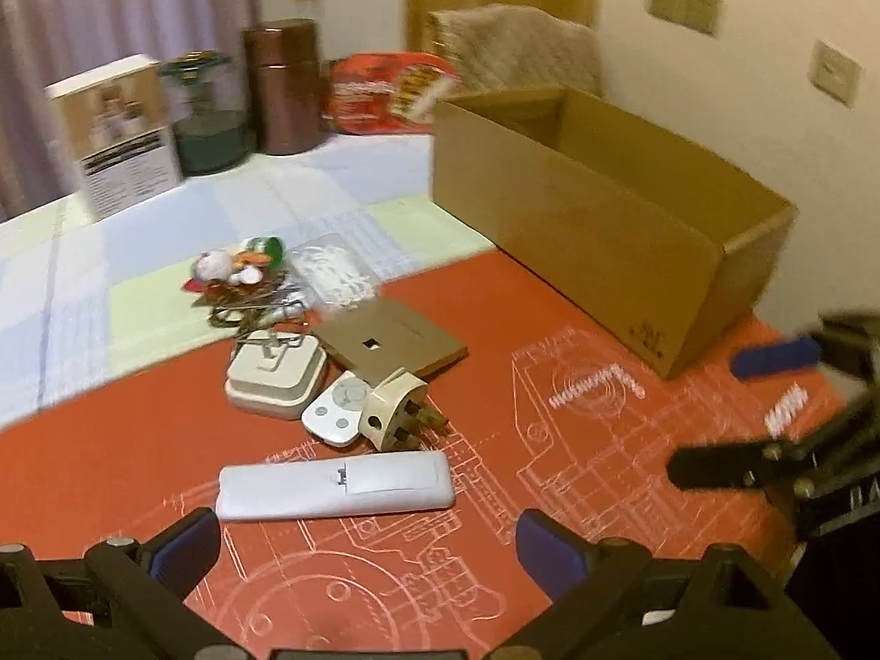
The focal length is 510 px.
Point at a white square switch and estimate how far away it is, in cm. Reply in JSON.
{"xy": [278, 375], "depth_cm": 34.3}
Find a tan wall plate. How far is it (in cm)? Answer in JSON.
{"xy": [392, 344], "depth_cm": 37.5}
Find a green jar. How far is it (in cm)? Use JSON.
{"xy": [203, 111], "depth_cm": 55.9}
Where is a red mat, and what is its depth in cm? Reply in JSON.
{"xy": [112, 448], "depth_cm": 33.5}
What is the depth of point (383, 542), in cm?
28.9
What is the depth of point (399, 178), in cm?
59.6
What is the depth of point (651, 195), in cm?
49.9
